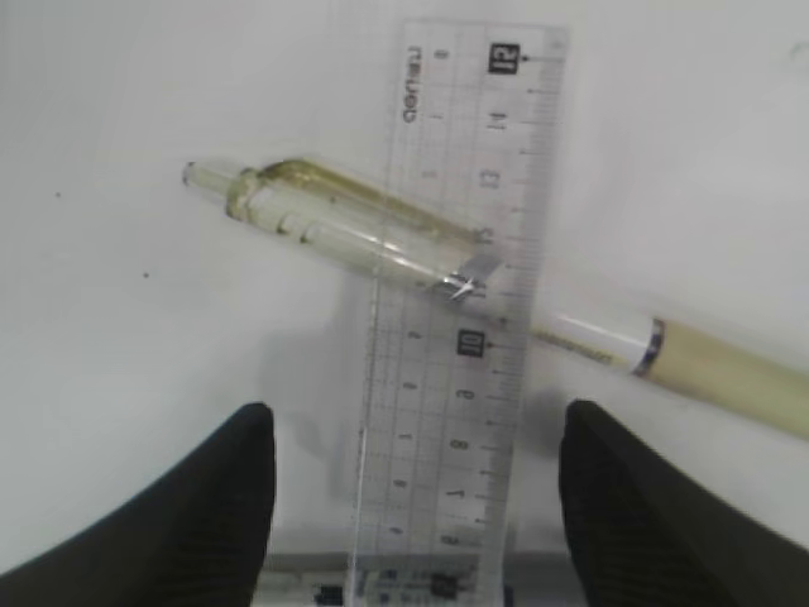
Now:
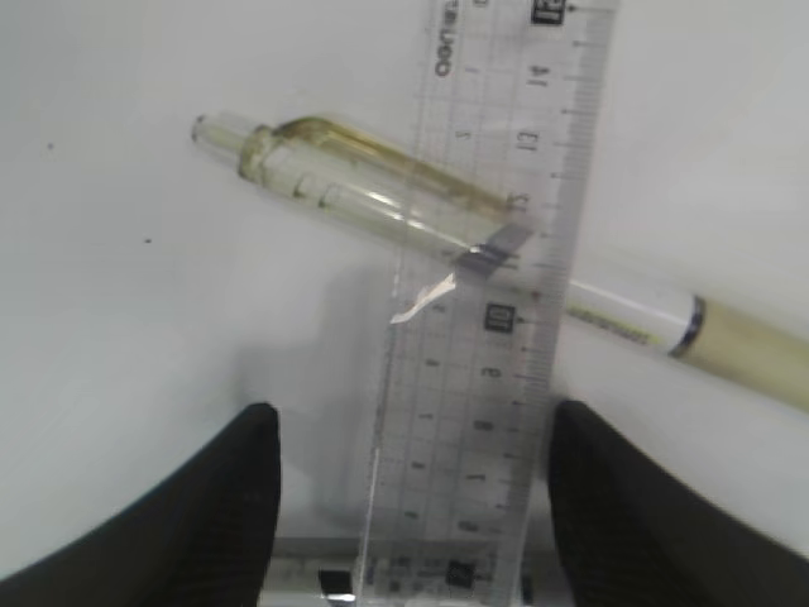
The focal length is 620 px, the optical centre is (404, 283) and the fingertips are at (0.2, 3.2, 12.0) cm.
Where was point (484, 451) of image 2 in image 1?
[461, 468]
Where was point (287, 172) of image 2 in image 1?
[271, 211]
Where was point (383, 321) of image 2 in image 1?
[363, 348]
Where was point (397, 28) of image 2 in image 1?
[367, 80]
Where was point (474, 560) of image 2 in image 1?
[457, 573]
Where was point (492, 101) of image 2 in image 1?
[455, 144]
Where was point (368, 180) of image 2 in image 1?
[345, 216]
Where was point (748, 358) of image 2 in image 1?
[706, 375]
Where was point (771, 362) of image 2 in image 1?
[728, 379]
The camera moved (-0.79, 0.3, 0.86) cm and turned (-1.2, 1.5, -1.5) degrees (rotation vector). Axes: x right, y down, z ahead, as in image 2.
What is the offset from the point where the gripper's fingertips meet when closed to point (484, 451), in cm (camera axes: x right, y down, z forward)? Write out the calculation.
In image 1: (461, 468)
Lens distortion: small
Corrected for the turn = (461, 468) rotated by (1.2, -1.5, 1.5) degrees = (440, 455)
Shift in x = 440 − 484 = -44 px
Pixels from centre = 440 − 404 = 36 px
Depth = (focal length × move right − pixels from centre × move ahead) ÷ shift = (620 × (-0.79) − 36 × 0.86) ÷ (-44) = (-489.8 − 30.96) ÷ (-44) = -520.76 ÷ (-44) = 11.8 cm
Right of the camera = (x − centre x) × depth ÷ focal length = (484 − 404) × 11.8 ÷ 620 = 1.5 cm
Down from the camera = (y − centre y) × depth ÷ focal length = (451 − 283) × 11.8 ÷ 620 = 3.2 cm
Offset = (right, down, depth) − fingertips = (1.5, 3.2, 11.8) − (0.2, 3.2, 12.0) = (1.3, 0.0, -0.2) cm
Would closing now pinch that exact spot? yes
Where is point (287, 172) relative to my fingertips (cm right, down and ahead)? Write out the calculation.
In image 1: (271, 211)
Lens distortion: small
Corrected for the turn = (271, 211) rotated by (1.2, -1.5, 1.5) degrees = (256, 194)
Shift in x = 256 − 287 = -31 px
Pixels from centre = 256 − 404 = -148 px
Depth = (focal length × move right − pixels from centre × move ahead) ÷ shift = (620 × (-0.79) − (-148) × 0.86) ÷ (-31) = (-489.8 − (-127.28)) ÷ (-31) = -362.52 ÷ (-31) = 11.7 cm
Right of the camera = (x − centre x) × depth ÷ focal length = (287 − 404) × 11.7 ÷ 620 = -2.2 cm
Down from the camera = (y − centre y) × depth ÷ focal length = (172 − 283) × 11.7 ÷ 620 = -2.1 cm
Offset = (right, down, depth) − fingertips = (-2.2, -2.1, 11.7) − (0.2, 3.2, 12.0) = (-2.4, -5.3, -0.3) cm
Would closing now pinch that exact spot? no
